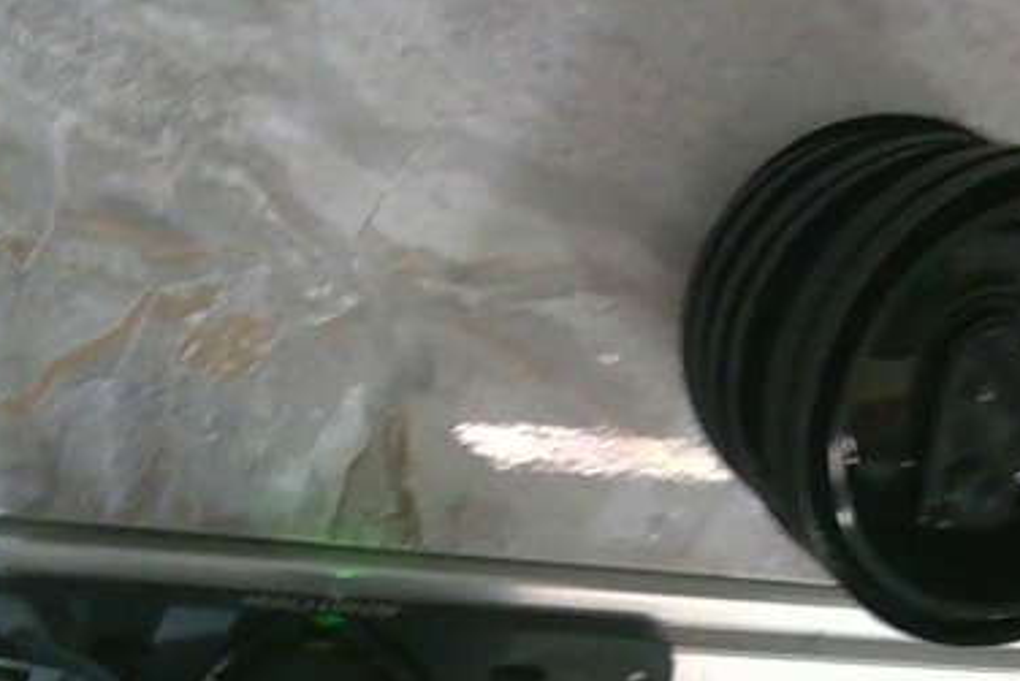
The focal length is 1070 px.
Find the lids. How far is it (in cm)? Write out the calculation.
Position in the image: (972, 375)
Opposite edges: (905, 630), (1013, 145)
Size in the image = √((1013 - 905)² + (630 - 145)²) = 497 px
Actual size ≈ 8.6 cm
Depth = focal length × actual size / size in the image = 1070 × 8.6 / 497 = 18.5 cm
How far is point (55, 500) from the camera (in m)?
0.289
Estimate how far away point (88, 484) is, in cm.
28.8
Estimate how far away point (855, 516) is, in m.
0.185
